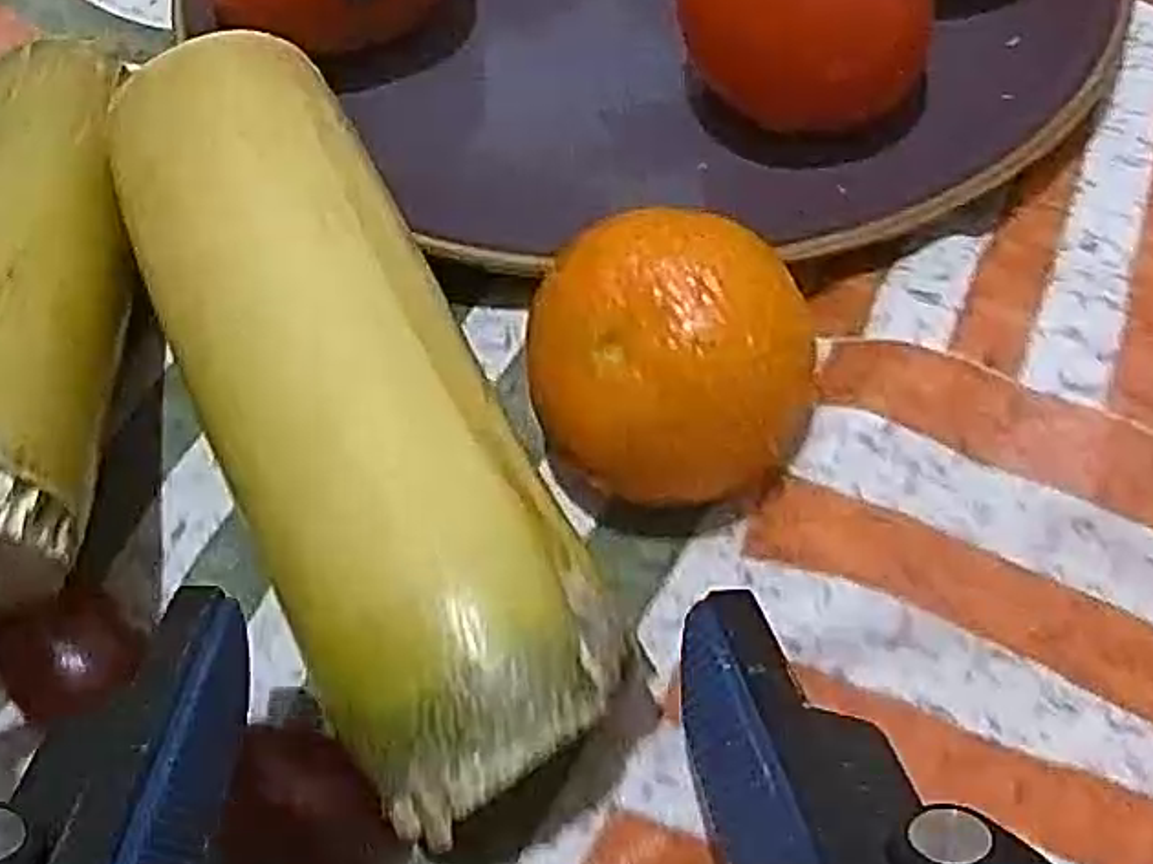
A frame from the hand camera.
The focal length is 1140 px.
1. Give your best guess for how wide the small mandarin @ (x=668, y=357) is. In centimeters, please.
It measures about 3.6cm.
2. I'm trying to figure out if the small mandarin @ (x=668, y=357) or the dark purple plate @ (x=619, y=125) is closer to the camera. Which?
The small mandarin is closer to the camera.
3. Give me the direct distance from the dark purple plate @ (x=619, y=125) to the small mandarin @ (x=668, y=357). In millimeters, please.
Roughly 79mm in a straight line.
